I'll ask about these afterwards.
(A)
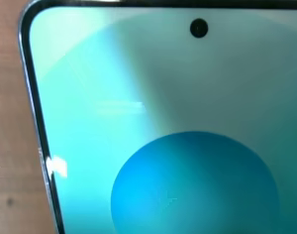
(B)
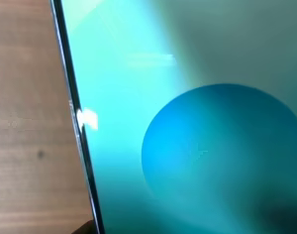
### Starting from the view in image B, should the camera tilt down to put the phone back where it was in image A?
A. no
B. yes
A.

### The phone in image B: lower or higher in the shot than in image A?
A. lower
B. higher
B.

